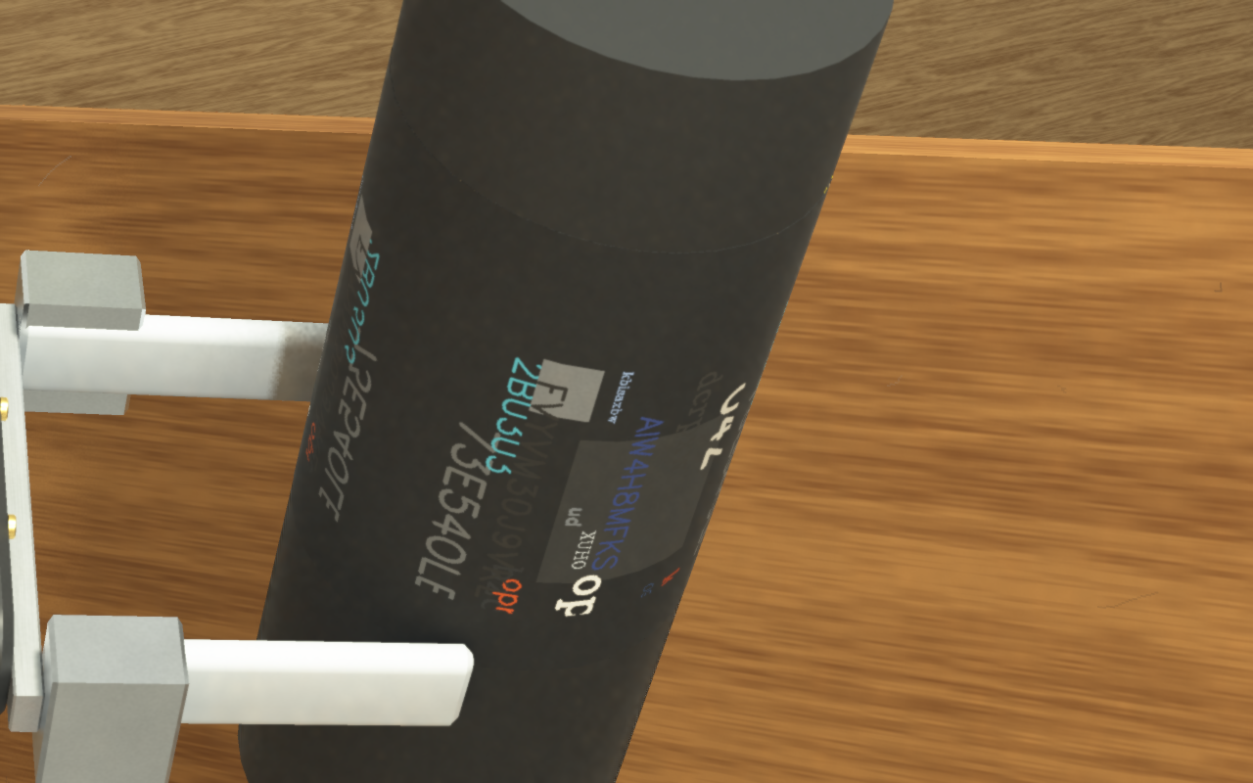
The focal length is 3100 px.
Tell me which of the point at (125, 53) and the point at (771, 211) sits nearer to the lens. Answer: The point at (771, 211).
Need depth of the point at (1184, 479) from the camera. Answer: 84.7cm.
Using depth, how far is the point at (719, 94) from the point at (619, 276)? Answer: 4.4cm.
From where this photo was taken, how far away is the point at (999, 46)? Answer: 306.8cm.
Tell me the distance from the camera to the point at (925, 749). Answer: 92.7cm.
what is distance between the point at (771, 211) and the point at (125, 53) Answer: 218.0cm.
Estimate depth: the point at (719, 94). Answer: 54.2cm.
